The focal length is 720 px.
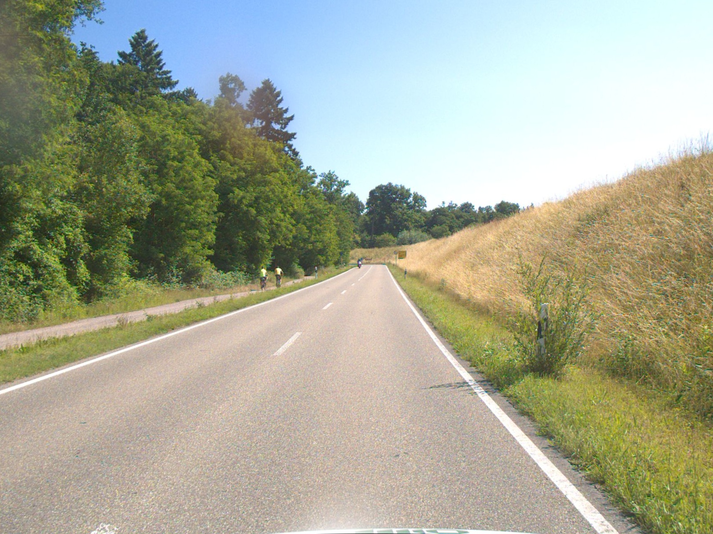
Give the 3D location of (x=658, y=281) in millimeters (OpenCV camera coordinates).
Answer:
(5348, 238, 12631)

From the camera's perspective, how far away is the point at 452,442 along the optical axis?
6256mm

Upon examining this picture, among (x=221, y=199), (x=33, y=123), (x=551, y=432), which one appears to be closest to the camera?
(x=551, y=432)

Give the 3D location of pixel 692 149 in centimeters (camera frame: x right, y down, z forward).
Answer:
(1048, -349, 2216)

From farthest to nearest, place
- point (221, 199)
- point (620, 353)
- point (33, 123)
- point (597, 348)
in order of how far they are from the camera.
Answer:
point (221, 199) > point (33, 123) > point (597, 348) > point (620, 353)

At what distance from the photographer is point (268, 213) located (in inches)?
2139

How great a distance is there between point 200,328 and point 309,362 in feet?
21.0

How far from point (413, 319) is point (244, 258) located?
40.9 meters

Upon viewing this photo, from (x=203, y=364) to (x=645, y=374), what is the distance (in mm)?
6293

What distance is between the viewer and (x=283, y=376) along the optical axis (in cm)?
990

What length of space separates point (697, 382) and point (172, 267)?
1516 inches

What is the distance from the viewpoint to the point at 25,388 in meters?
8.78

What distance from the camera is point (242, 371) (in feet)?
34.0

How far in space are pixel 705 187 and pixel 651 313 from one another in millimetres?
6013

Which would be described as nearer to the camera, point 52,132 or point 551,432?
point 551,432

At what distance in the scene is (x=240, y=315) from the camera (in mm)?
21183

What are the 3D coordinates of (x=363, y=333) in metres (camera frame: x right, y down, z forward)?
(0.15, 1.41, 15.94)

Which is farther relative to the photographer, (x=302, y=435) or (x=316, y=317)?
(x=316, y=317)

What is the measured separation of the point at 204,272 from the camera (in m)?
44.0

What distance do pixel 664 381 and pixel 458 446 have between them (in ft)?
11.7

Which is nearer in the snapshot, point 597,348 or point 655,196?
point 597,348

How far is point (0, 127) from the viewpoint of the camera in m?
19.1

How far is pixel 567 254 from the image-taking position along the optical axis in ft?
62.4
